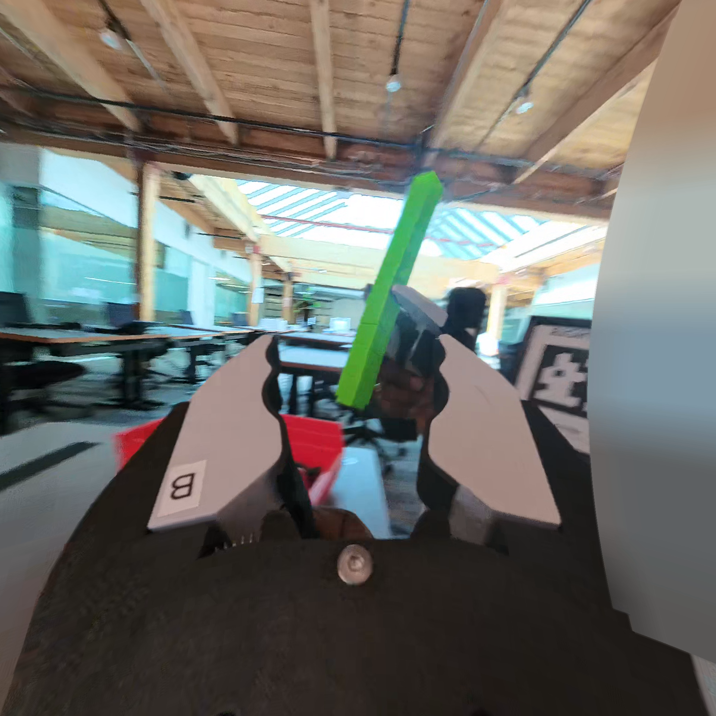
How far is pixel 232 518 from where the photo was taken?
6.2 centimetres

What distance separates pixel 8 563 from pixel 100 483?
0.169 m

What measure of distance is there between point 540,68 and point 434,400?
372.2cm

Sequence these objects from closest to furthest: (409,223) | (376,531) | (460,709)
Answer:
(460,709), (409,223), (376,531)

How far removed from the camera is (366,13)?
7.738 feet

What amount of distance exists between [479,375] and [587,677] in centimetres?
7.1

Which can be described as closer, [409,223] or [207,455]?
[207,455]

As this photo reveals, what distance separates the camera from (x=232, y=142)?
383.9 centimetres

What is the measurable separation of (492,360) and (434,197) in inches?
117.22

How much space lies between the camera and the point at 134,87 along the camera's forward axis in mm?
3459

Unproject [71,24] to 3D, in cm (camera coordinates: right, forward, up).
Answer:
(-262.4, 275.4, 305.5)

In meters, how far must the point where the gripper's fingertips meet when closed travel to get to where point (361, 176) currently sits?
4.610

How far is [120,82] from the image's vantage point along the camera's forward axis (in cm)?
339.8

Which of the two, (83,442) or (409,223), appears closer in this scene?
(409,223)

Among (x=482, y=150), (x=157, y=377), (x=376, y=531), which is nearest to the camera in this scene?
(x=376, y=531)

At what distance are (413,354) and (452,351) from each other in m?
0.132

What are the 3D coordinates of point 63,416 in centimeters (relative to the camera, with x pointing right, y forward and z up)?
(-249.3, 254.1, -49.4)

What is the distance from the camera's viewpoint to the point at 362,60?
9.080 feet

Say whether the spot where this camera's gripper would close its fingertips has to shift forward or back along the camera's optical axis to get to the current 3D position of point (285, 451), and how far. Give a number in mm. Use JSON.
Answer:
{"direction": "back", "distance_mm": 70}

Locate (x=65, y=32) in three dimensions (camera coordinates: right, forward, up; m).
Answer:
(-2.701, 2.770, 3.003)

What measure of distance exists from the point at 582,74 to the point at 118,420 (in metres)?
5.078

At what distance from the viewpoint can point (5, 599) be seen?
0.281 m

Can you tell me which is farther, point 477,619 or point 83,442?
point 83,442

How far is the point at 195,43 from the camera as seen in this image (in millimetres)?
2777

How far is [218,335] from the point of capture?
13.542ft

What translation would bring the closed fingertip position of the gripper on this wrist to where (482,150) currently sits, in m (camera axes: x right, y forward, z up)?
(1.576, 3.662, 2.624)

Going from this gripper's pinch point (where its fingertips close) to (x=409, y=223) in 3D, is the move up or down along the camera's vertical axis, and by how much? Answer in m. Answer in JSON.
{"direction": "up", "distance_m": 0.096}
